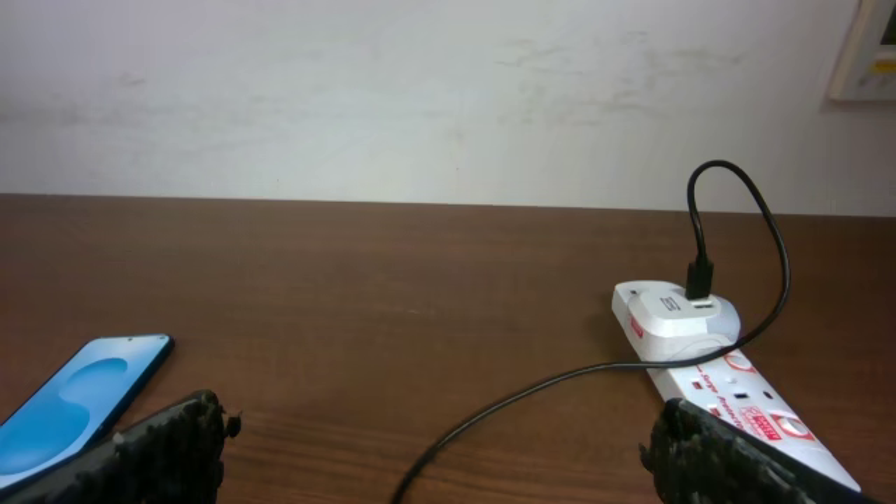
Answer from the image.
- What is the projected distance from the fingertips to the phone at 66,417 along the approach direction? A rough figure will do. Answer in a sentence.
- To be level with the phone at 66,417, the gripper must still advance 16 cm.
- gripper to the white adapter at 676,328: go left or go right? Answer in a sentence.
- The side of the gripper that the white adapter at 676,328 is on is the right.
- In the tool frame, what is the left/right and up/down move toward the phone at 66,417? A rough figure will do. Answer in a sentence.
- Aligning the claw with the phone at 66,417 in the gripper's frame takes 27 cm to the left and 17 cm down.
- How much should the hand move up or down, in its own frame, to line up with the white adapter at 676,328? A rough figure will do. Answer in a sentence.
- The TCP, moving up or down in the end effector's frame to center on the white adapter at 676,328, needs to go 11 cm down.
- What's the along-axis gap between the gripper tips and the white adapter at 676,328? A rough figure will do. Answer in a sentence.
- The white adapter at 676,328 lies ahead of the gripper tips, along the gripper axis, by 19 cm.
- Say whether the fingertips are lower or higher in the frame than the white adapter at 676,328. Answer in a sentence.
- In the frame, the fingertips appear lower than the white adapter at 676,328.
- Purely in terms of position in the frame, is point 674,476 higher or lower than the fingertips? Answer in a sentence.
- Point 674,476 is lower in the frame.
